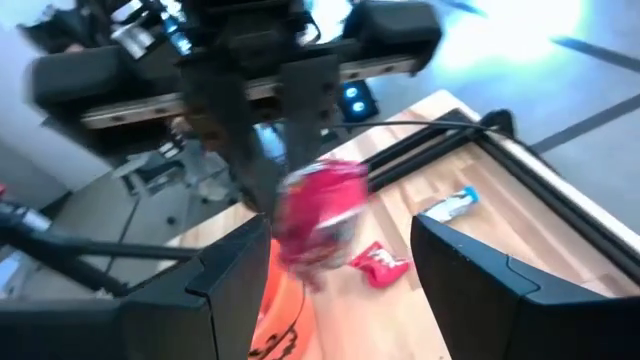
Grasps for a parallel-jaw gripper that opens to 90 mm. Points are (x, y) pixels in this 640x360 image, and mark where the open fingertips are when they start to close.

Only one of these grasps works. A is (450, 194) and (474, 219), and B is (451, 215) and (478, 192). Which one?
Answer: A

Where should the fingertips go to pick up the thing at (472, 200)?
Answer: [[437, 226], [477, 186]]

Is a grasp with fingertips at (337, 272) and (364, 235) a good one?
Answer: No

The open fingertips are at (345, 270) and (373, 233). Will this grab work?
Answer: No

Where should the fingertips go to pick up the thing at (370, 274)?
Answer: [[362, 287], [393, 249]]

